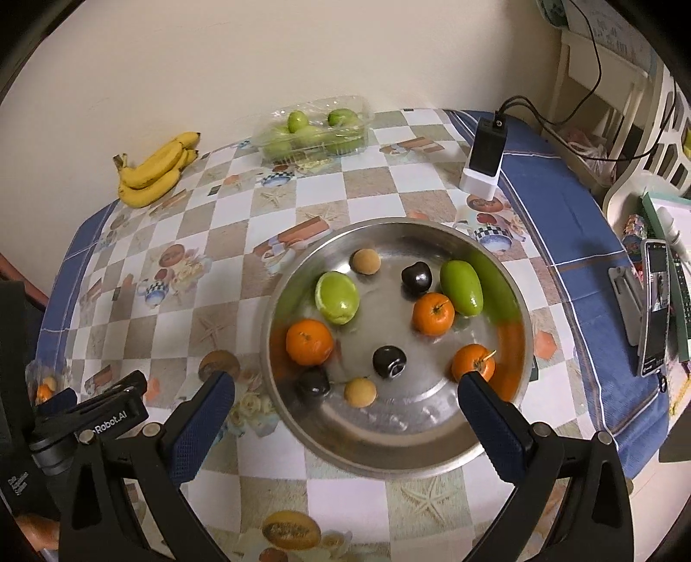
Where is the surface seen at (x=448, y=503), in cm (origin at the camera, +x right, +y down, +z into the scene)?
(8.7, 17.1, 15.9)

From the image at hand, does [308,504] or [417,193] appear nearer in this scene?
[308,504]

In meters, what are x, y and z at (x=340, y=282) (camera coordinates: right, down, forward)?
(-0.003, -0.013, 0.235)

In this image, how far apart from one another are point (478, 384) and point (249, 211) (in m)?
0.35

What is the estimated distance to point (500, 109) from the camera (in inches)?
8.20

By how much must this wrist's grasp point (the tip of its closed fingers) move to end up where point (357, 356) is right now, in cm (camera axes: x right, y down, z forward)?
(1.1, 1.7, 10.6)

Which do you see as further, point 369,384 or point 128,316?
point 128,316

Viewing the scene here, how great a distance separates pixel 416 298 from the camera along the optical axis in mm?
252

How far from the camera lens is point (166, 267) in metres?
0.33

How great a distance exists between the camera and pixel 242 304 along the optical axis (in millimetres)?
278

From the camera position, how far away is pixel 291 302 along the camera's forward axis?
246 mm

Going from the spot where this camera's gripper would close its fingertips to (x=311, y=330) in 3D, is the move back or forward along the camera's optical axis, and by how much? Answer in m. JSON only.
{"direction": "forward", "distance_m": 0.089}

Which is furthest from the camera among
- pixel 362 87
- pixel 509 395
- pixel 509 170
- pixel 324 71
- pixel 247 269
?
pixel 362 87

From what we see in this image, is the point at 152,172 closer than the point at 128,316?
No

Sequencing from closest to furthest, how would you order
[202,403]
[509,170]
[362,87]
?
[202,403] → [509,170] → [362,87]

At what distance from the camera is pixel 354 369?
9.08 inches

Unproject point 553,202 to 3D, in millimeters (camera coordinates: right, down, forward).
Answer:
(312, -141, 285)

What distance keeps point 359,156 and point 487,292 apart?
10.85 inches

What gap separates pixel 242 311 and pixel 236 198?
0.20 meters

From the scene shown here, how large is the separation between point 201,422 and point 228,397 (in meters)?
0.02

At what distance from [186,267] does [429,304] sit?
0.31 m

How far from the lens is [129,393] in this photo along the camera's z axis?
0.10 meters

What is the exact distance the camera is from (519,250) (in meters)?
0.26

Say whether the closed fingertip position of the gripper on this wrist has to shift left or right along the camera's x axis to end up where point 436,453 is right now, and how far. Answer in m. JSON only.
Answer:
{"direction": "right", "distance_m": 0.071}

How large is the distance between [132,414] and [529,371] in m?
0.28

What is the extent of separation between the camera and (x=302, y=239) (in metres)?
0.30

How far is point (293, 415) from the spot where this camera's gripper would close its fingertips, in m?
0.09
